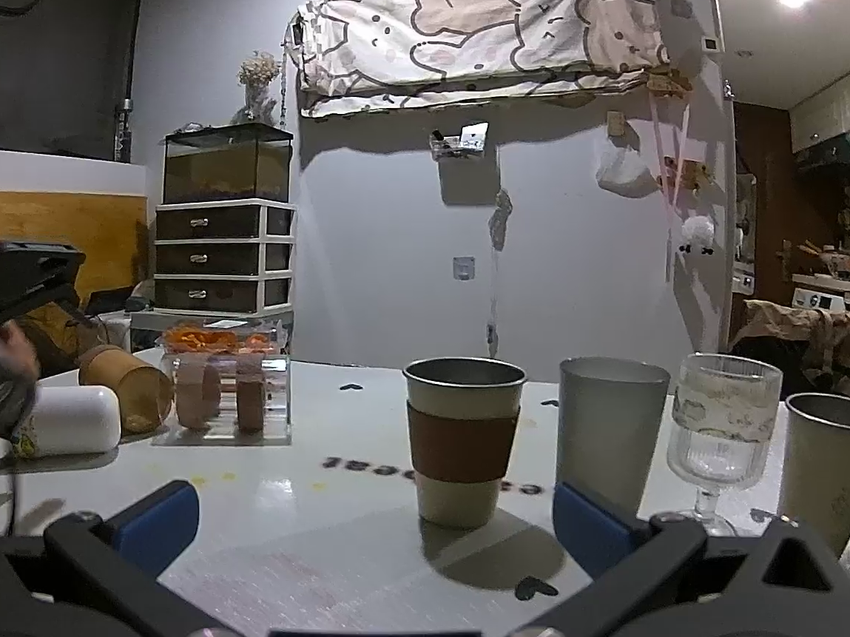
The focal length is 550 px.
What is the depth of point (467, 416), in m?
0.331
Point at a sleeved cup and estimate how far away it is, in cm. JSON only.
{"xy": [461, 442], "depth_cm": 33.6}
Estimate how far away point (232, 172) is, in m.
1.304
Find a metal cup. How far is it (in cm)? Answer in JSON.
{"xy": [835, 464], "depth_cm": 23.2}
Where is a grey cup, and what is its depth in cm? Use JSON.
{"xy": [609, 435], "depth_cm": 31.4}
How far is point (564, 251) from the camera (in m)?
1.249
